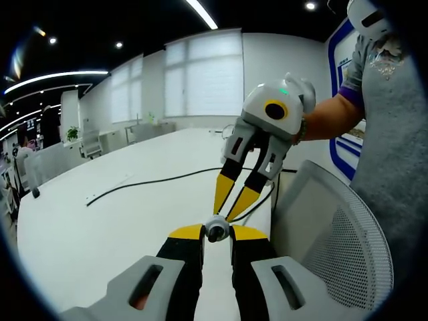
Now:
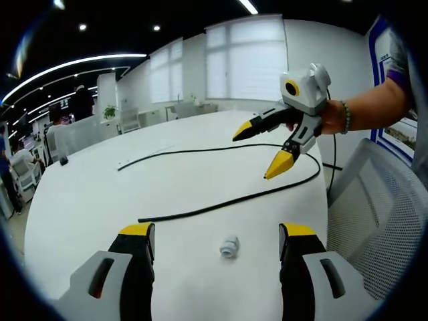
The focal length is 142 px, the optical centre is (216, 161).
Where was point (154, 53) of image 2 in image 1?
[115, 70]
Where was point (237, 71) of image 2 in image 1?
[194, 88]
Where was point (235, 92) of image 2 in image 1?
[192, 109]
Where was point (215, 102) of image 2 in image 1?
[173, 120]
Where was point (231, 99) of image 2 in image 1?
[188, 117]
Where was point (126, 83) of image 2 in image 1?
[88, 101]
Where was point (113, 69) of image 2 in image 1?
[76, 86]
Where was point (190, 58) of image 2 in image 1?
[149, 76]
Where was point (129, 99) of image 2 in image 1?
[91, 118]
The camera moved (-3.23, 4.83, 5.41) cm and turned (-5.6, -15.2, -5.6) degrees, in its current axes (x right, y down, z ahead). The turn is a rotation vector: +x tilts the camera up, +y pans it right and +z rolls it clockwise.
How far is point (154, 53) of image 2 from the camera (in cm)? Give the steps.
Match in image 1: (115, 70)
Lens distortion: too large to triangulate
Estimated depth ≈ 335.7 cm
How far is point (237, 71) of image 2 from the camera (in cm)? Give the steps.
Match in image 1: (194, 88)
Lens distortion: too large to triangulate
Estimated depth ≈ 230.4 cm
